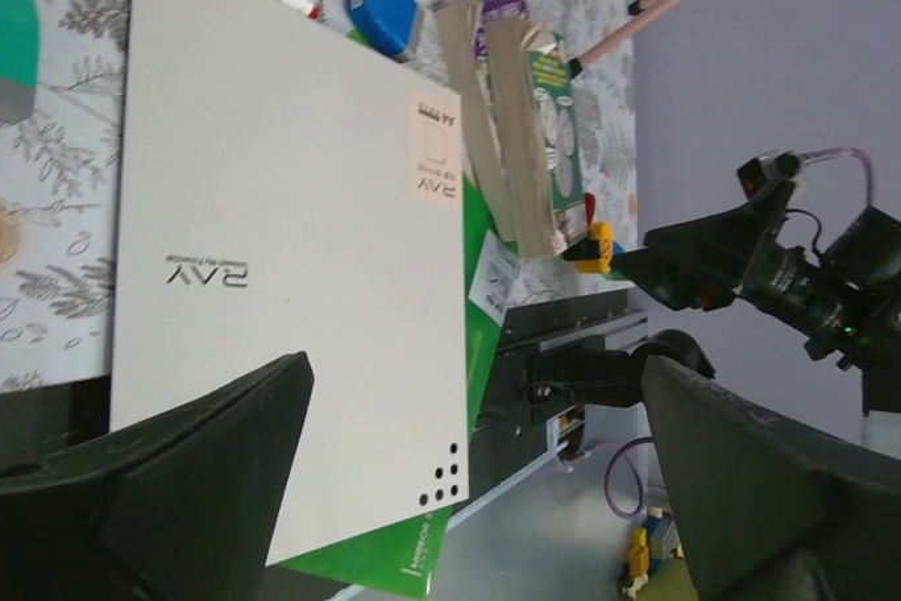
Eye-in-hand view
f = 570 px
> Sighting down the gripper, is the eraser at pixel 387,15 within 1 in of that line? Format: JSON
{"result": false}
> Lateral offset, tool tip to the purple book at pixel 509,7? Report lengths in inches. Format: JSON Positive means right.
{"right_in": 1.0}
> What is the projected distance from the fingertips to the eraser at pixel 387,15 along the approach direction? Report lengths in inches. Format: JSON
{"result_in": 11.7}
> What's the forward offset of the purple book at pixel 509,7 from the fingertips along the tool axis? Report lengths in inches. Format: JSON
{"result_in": 16.9}
